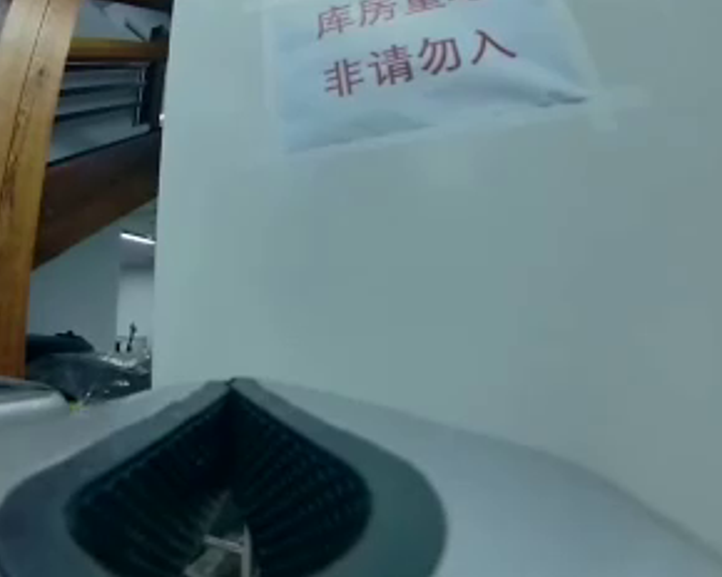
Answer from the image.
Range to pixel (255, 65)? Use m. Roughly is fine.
0.36 meters.

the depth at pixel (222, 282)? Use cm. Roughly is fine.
36 centimeters.

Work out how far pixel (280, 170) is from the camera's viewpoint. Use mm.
347 millimeters.

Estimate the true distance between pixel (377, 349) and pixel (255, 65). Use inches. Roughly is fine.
13 inches.

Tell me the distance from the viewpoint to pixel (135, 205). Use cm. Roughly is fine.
89 centimeters.

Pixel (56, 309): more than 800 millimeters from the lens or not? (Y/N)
Y.

